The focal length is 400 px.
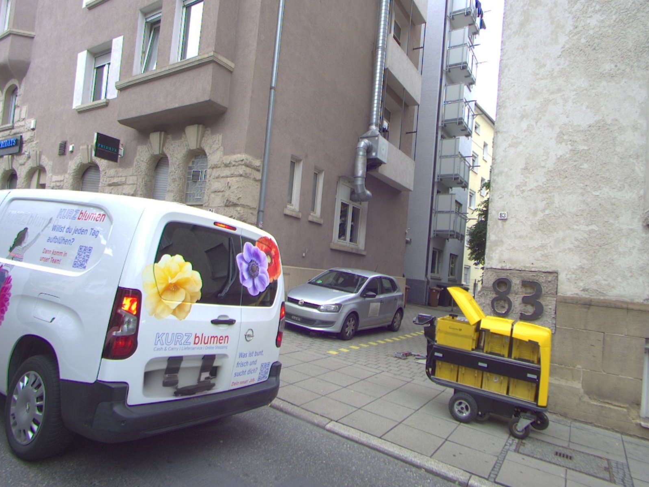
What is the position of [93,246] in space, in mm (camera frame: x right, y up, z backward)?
(-1548, -23, -2730)

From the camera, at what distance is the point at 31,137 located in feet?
47.6

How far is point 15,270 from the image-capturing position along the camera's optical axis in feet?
10.00

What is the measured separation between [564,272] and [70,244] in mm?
5444

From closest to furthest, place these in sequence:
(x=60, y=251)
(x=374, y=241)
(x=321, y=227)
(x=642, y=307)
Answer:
(x=60, y=251), (x=642, y=307), (x=321, y=227), (x=374, y=241)

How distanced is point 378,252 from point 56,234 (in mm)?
11725

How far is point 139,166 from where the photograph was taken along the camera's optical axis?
10844 millimetres

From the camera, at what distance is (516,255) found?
549 cm

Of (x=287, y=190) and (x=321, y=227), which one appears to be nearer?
(x=287, y=190)

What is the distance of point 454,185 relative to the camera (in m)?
21.4

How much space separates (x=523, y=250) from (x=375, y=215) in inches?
331

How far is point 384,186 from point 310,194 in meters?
4.53

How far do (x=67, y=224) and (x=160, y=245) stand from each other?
88 centimetres

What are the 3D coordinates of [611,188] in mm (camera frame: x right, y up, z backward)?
(3597, 659, -4929)

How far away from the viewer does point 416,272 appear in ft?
64.3

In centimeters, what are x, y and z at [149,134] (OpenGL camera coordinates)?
(-457, 275, -1070)

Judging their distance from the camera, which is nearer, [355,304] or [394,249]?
[355,304]

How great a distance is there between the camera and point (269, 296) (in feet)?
12.1

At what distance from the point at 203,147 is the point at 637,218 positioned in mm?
8316

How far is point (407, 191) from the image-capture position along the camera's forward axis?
50.7 feet

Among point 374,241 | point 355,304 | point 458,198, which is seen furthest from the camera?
point 458,198

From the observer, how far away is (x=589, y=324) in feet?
15.9

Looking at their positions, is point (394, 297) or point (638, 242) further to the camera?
point (394, 297)
